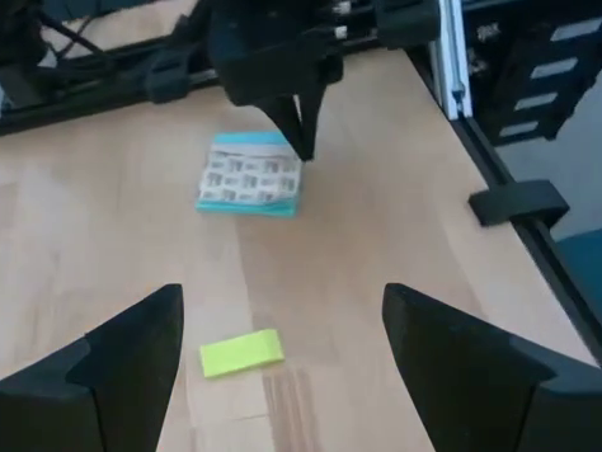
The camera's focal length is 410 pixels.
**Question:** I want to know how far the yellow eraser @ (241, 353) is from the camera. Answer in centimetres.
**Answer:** 25.3 cm.

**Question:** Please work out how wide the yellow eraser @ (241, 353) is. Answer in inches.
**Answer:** 0.8 in.

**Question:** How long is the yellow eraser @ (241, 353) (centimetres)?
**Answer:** 5.1 cm.

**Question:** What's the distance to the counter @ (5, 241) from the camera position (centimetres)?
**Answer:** 33.6 cm.

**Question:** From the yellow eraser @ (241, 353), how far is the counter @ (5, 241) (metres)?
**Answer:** 0.223 m.

